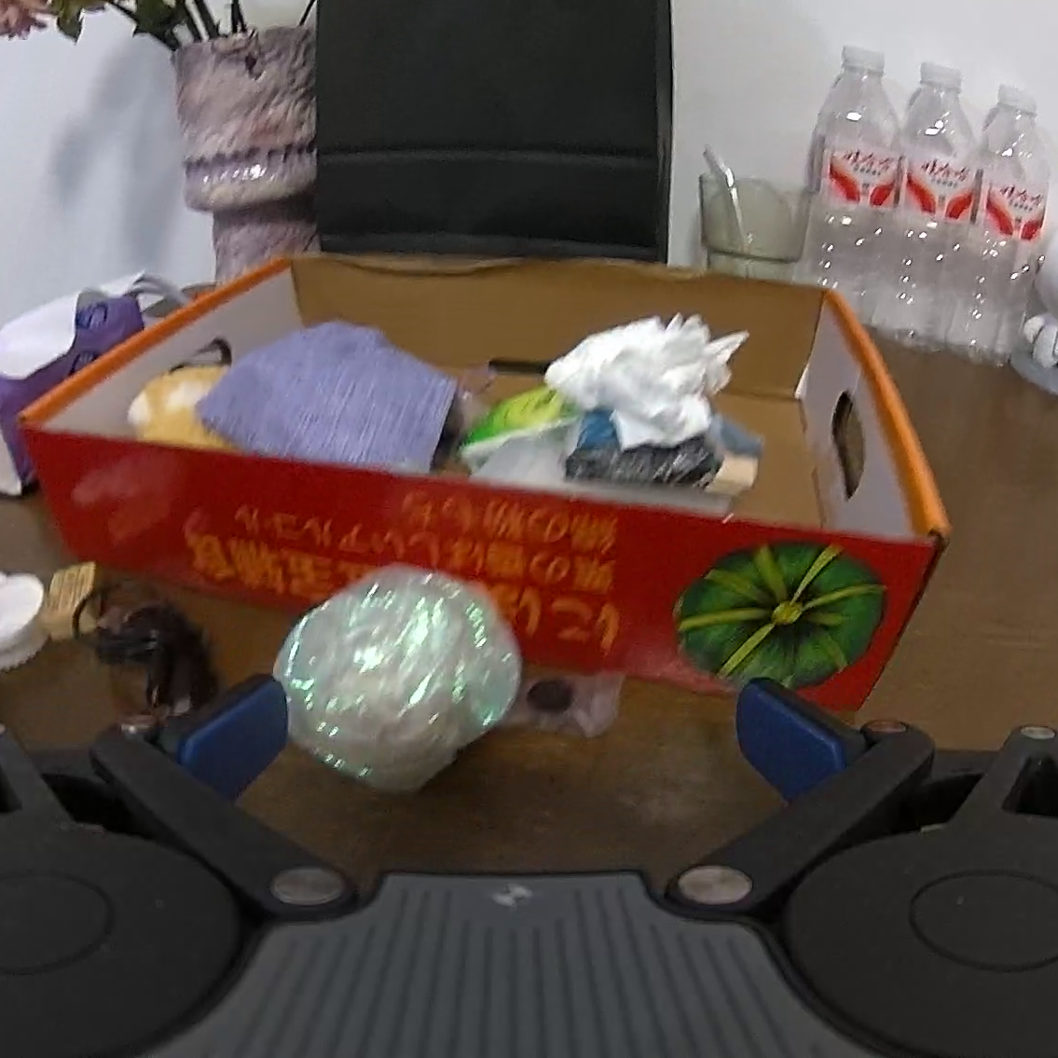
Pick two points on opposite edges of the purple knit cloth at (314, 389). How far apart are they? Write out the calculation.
Physical size ~ 10.2 cm
Endpoints: (222, 377), (450, 408)
Size in pixels = sqrt((450 - 222)**2 + (408 - 377)**2) = 230 px
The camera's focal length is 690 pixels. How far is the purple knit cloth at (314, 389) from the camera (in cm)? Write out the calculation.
Depth = focal length * physical size / size in pixels = 690 * 10.2 / 230 = 30.6 cm
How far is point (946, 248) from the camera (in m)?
0.42
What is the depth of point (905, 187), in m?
0.40
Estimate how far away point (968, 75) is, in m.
0.37
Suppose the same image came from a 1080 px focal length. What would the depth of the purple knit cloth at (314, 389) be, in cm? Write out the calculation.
Depth = focal length * physical size / size in pixels = 1080 * 10.2 / 230 = 47.9 cm
